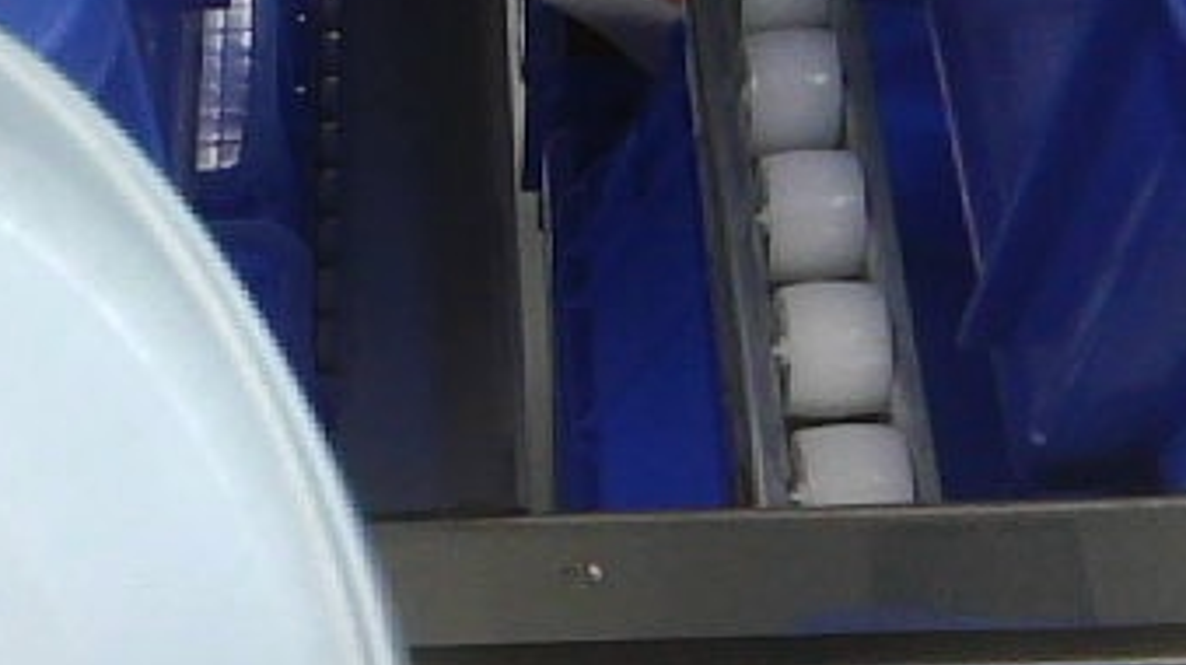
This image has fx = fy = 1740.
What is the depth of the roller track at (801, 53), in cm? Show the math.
Actual size ≈ 3.9 cm
Opposite edges: (696, 68), (862, 45)
Size in the image = √((862 − 696)² + (68 − 45)²) = 168 px
Depth = focal length × actual size ÷ size in the image = 1740 × 3.9 ÷ 168 = 40.4 cm
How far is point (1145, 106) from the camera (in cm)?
26.6
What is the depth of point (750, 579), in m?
0.36
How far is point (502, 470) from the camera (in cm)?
34.5
